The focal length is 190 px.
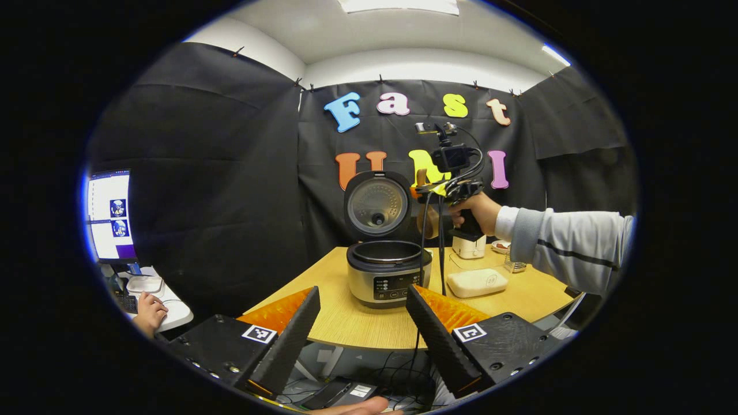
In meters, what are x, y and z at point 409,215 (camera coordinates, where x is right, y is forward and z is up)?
(0.136, 0.615, -0.019)

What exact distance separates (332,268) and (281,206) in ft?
1.819

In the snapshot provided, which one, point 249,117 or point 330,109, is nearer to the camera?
point 249,117

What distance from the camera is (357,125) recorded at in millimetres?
1109

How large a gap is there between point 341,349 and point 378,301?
174mm

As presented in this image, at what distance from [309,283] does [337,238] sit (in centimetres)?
60.1

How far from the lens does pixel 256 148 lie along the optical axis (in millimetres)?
830

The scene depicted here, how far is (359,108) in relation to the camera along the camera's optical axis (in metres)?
1.090

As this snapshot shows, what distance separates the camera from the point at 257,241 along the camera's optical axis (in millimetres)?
877

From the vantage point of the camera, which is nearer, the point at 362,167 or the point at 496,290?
the point at 496,290

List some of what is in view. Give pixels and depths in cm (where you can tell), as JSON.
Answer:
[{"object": "cream lidded box", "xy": [477, 282], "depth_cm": 44.6}, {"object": "monitor", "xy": [109, 213]}, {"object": "wooden table", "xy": [346, 323], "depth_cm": 36.8}, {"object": "small glass", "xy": [515, 265]}, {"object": "rice cooker", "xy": [387, 275], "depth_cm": 40.5}, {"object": "white toaster", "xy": [468, 246], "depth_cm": 73.7}]

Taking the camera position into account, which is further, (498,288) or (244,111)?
(244,111)

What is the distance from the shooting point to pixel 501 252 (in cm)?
73.4

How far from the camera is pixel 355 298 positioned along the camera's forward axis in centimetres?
49.7

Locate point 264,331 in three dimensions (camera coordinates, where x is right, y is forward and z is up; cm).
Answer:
(-5.4, 6.4, -7.2)

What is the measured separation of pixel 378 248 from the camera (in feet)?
1.901

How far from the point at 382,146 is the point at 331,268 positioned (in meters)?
0.872

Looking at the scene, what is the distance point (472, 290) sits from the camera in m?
0.425
